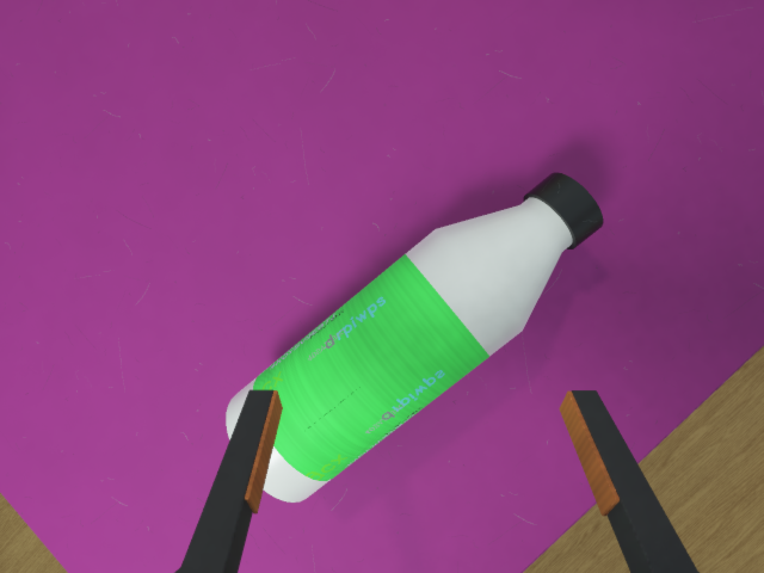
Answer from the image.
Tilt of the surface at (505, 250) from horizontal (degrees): 25
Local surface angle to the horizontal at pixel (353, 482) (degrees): 0
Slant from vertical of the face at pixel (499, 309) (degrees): 64
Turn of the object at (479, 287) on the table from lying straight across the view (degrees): 39
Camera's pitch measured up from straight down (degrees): 7
